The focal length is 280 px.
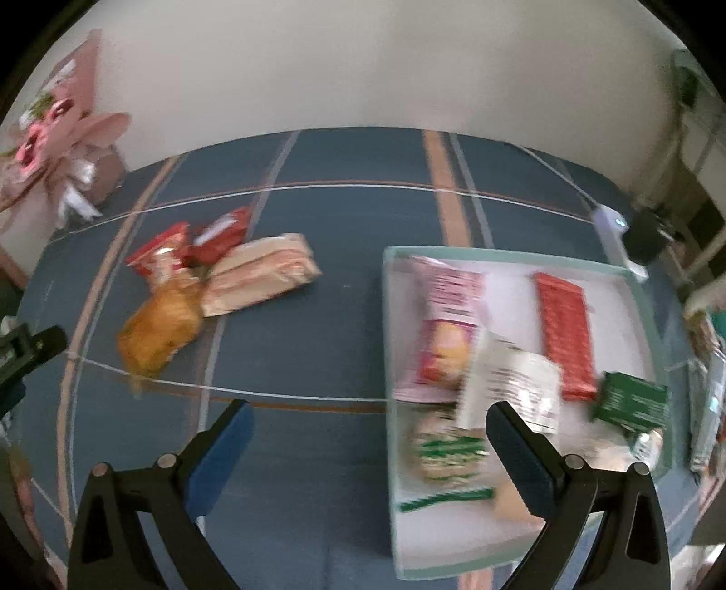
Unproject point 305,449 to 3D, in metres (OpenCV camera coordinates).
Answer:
(-0.042, 0.089, 0.172)

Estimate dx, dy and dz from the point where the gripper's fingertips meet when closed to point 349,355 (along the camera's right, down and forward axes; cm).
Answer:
(-1.4, -1.0, 7.3)

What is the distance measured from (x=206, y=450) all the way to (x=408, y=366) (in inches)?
5.09

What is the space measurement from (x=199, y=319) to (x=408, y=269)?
0.555 feet

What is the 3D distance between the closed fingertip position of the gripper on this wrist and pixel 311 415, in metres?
0.073

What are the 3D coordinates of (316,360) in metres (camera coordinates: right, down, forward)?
(-0.037, 0.031, 0.200)

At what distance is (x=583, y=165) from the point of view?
346 millimetres

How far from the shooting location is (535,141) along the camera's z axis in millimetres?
334

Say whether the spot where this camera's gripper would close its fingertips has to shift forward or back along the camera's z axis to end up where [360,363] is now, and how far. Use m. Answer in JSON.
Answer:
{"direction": "forward", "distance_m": 0.070}

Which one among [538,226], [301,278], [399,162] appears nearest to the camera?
[301,278]

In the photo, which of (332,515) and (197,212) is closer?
(332,515)

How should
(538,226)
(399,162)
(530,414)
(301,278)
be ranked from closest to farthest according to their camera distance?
(530,414), (301,278), (538,226), (399,162)

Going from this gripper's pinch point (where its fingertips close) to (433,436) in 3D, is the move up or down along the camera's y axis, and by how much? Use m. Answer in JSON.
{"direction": "down", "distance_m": 0.035}

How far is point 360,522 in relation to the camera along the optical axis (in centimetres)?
15.0

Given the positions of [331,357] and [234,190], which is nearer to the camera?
[331,357]

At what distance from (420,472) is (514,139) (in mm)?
478

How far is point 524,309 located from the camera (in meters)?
0.214

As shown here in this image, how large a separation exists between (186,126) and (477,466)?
577 millimetres

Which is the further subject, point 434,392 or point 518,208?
point 518,208

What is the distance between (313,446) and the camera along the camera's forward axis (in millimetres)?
173

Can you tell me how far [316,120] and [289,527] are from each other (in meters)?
0.482

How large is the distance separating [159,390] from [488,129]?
1.758 feet

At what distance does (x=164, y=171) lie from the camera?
33.1 centimetres

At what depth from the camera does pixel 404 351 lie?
7.64 inches

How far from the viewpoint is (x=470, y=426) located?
0.145 metres

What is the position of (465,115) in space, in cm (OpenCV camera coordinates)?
(14.8, -30.7, 32.0)

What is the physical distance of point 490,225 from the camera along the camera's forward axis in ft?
0.851
